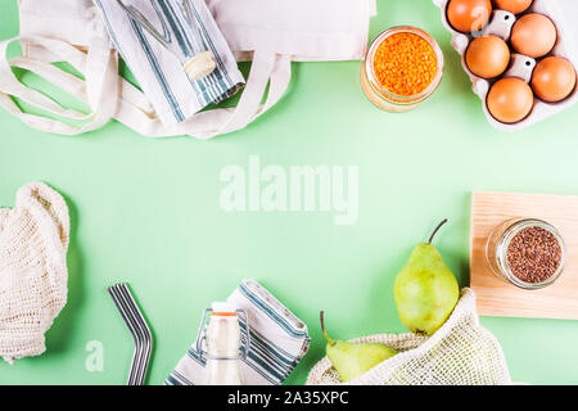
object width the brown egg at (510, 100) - 4.3 cm.
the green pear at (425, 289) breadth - 6.3 cm.
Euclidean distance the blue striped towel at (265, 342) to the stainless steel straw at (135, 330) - 13.3 cm.
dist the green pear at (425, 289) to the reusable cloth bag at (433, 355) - 6.2 cm.
